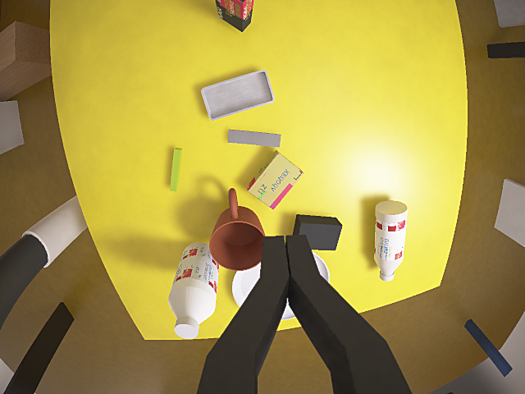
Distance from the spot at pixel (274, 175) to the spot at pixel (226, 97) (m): 0.132
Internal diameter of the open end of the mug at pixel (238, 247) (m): 0.079
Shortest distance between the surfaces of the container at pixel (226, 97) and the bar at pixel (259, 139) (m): 0.020
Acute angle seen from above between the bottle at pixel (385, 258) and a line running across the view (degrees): 79
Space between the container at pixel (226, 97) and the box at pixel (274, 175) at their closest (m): 0.069
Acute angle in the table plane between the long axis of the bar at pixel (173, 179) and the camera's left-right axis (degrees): 78
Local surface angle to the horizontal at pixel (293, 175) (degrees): 0
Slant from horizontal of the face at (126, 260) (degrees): 0
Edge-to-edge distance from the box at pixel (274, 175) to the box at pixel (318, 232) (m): 0.045
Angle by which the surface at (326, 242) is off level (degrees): 0
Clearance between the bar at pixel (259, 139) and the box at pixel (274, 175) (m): 0.005
